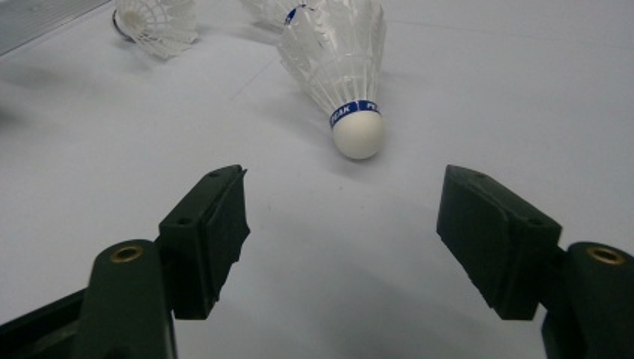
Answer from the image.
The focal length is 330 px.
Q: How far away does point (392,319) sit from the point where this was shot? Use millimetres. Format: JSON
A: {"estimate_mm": 116}
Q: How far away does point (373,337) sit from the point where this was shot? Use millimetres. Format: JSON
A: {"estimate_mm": 113}
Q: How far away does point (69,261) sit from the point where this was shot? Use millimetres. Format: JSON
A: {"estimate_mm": 146}
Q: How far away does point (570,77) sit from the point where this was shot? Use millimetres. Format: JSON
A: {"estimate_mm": 196}
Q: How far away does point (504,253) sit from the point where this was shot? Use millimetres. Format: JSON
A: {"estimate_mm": 71}
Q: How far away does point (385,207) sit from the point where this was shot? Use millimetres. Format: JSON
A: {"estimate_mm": 147}
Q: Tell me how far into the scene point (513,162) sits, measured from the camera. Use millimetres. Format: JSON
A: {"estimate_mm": 158}
